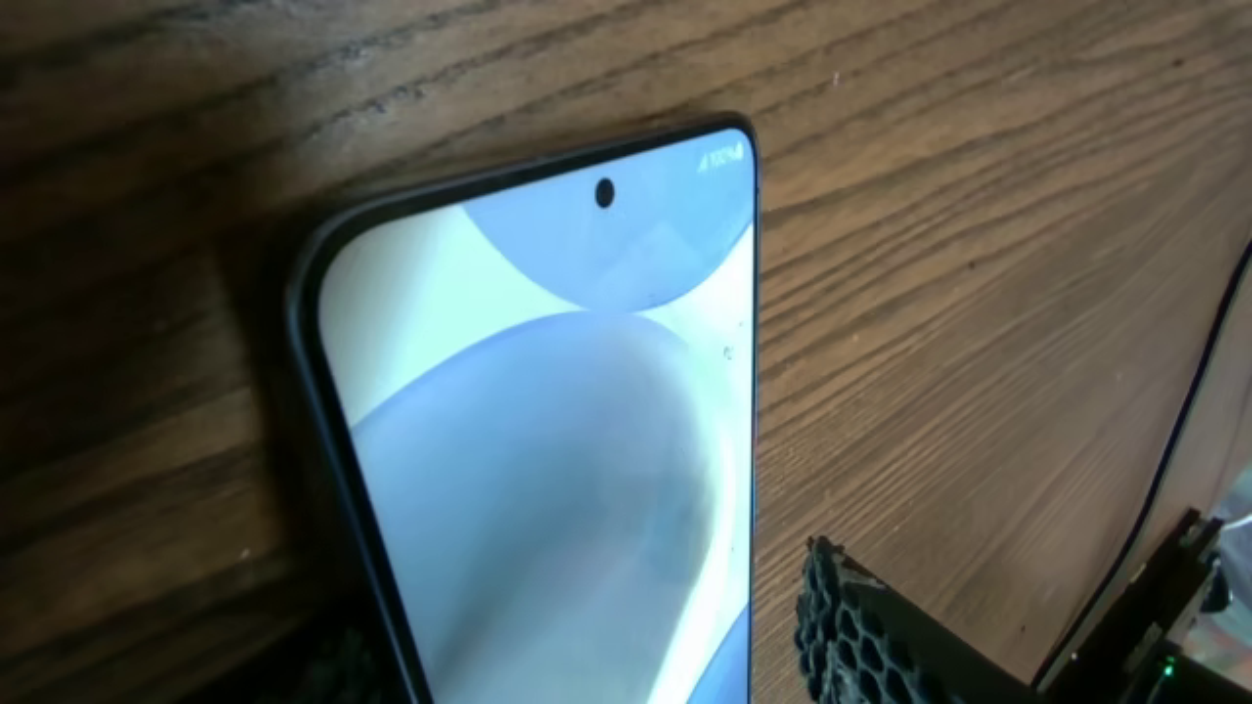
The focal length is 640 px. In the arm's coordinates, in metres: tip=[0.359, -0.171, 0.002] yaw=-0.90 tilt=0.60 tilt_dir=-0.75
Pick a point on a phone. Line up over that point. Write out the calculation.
Phone: at (523, 296)
Going straight down, the gripper lands at: (595, 550)
Gap right in the picture ≈ -0.009 m
Gap up in the picture ≈ 0.043 m
Picture right, in the arm's axes = (cos(yaw), sin(yaw)) = (cos(-0.90), sin(-0.90)) = (0.622, -0.783)
Picture up, in the arm's axes = (-sin(yaw), cos(yaw)) = (0.783, 0.622)
Move = gap right × picture right + gap up × picture up = -0.009 × (0.622, -0.783) + 0.043 × (0.783, 0.622) = (0.028, 0.034) m
Goal = tip + move = (0.359, -0.171) + (0.028, 0.034) = (0.387, -0.137) m
Length of the move = √(0.028² + 0.034²) = 0.044 m
Lined up before moving (within 0.02 m)? 0.044 ≥ 0.02, so no
